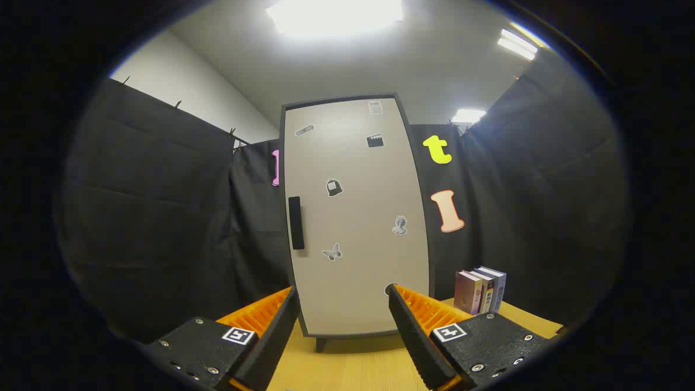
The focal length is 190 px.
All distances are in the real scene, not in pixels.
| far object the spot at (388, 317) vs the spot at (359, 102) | The spot at (359, 102). |
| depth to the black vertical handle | 45.7 cm. |
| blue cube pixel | No blue cube in this image. |
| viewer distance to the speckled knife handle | Not in frame. |
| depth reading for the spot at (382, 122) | 50.0 cm. |
